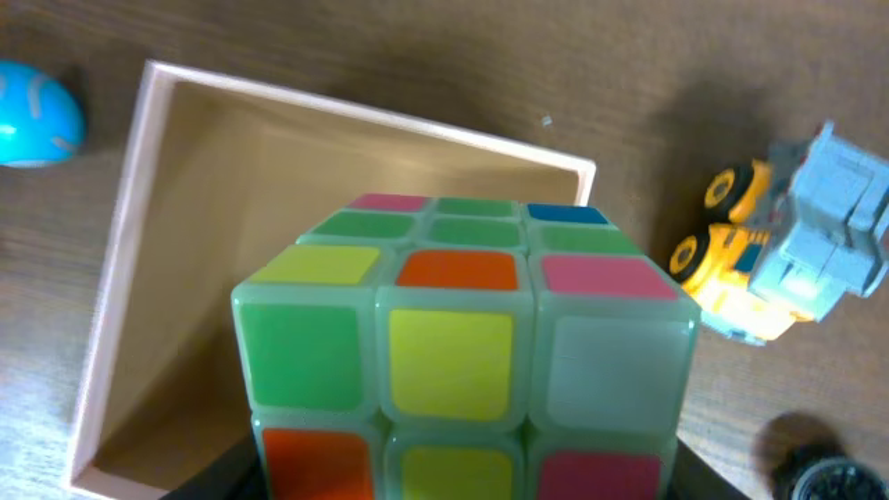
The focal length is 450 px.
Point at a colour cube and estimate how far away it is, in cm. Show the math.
Location: (464, 324)
Endpoints: (241, 347), (693, 347)
Size in the image = 693 − 241 = 452 px
Real size ≈ 5.6 cm
Depth = focal length × real size / size in the image = 450 × 5.6 / 452 = 5.6 cm
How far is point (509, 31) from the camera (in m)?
0.28
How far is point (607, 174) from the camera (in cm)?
27.4
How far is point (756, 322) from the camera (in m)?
0.23
